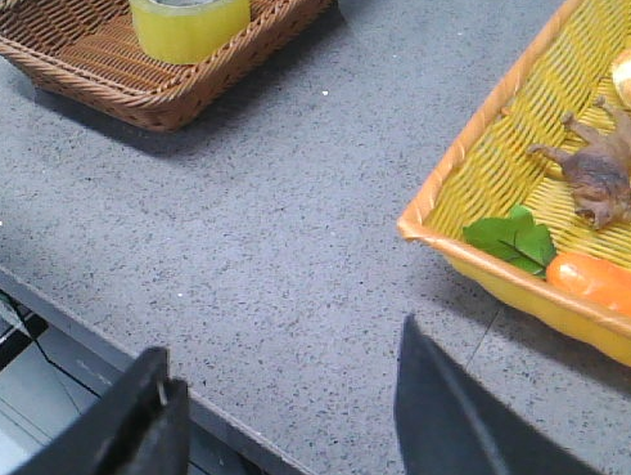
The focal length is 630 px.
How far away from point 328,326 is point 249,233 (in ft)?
0.315

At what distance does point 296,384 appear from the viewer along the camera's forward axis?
1.209 feet

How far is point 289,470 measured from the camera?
342 mm

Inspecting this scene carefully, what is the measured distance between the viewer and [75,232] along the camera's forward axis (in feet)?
1.493

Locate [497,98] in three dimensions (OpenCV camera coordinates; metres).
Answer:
(0.125, -0.096, 0.444)

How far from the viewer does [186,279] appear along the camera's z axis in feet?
1.387

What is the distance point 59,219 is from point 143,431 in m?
0.417

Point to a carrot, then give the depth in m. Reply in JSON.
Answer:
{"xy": [618, 291], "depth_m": 0.352}

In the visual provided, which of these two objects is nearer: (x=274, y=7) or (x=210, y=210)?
(x=210, y=210)

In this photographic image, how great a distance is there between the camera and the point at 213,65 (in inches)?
19.00

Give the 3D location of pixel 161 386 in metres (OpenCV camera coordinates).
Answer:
(-0.023, 0.023, 0.096)

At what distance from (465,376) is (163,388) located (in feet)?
0.148

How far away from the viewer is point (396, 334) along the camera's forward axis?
0.390 m

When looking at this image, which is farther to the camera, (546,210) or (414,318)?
(546,210)

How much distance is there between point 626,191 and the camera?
0.416 meters

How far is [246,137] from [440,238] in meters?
0.231

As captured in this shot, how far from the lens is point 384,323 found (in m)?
0.395

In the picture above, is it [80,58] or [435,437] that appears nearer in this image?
[435,437]

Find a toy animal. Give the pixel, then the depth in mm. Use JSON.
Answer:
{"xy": [600, 164], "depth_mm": 421}
